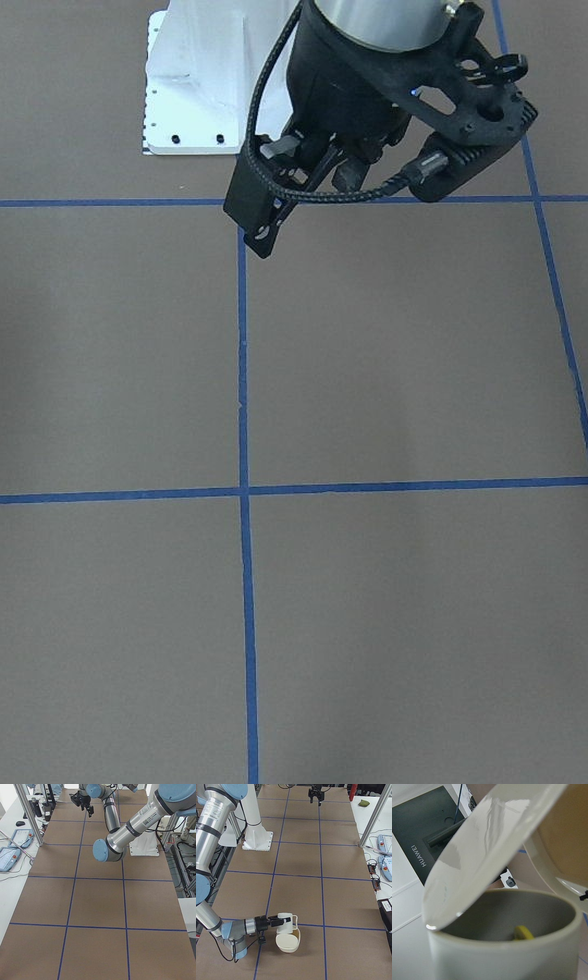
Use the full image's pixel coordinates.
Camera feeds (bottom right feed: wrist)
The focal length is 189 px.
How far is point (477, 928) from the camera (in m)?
0.142
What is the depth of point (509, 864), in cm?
75.9
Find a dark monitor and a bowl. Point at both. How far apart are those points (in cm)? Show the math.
Dark monitor: at (418, 845), depth ≈ 83.9 cm
Bowl: at (491, 845), depth ≈ 9.3 cm
Offset in the image plane ≈ 34.2 cm
Depth offset = 83.9 − 9.3 = 74.6 cm
Total distance = √(offset in the image plane² + depth offset²) = √(34.2² + 74.6²) = 82.1 cm
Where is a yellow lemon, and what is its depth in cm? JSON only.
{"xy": [523, 932], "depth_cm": 12.7}
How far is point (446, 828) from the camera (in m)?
0.874
